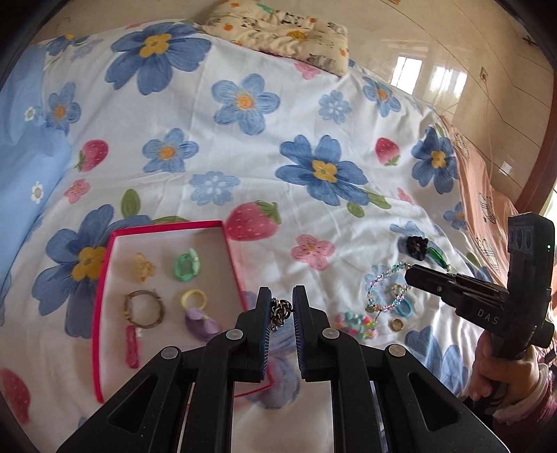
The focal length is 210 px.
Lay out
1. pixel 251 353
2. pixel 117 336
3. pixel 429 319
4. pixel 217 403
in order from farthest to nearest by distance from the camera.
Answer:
pixel 429 319
pixel 117 336
pixel 251 353
pixel 217 403

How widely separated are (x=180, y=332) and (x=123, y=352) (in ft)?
0.289

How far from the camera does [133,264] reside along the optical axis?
28.7 centimetres

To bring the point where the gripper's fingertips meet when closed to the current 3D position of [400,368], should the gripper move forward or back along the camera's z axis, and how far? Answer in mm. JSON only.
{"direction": "back", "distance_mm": 74}

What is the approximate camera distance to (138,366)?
18.4 cm

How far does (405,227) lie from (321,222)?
265 mm

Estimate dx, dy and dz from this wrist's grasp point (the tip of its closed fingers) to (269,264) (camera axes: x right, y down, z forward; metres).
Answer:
(-0.020, 0.007, 0.223)

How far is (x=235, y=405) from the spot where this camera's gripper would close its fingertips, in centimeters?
16.6

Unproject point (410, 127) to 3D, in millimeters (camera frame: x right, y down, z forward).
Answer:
(481, -420, 622)

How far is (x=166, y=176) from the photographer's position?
419 mm

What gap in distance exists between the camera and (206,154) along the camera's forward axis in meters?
0.480

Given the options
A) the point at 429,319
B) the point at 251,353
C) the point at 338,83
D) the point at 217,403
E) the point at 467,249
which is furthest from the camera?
the point at 467,249

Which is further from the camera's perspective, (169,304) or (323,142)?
(323,142)

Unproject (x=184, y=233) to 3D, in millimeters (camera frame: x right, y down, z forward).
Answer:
(-174, -9, 354)

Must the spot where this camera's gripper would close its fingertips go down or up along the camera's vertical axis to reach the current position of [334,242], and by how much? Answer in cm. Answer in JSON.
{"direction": "up", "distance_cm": 2.8}

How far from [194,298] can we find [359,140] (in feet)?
2.125

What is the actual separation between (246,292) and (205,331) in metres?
0.087

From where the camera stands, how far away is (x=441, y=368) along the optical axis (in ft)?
0.734

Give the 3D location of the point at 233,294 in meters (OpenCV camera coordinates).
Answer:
(-0.070, 0.080, 0.298)

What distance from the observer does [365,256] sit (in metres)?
0.399

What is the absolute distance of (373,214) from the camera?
1.676 feet

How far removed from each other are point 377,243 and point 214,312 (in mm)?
349

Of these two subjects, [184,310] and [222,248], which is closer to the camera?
[184,310]

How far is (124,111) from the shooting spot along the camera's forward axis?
35.5cm

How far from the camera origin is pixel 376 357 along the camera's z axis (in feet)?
0.227

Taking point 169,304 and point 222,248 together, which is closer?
point 169,304

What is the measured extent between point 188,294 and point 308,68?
614mm
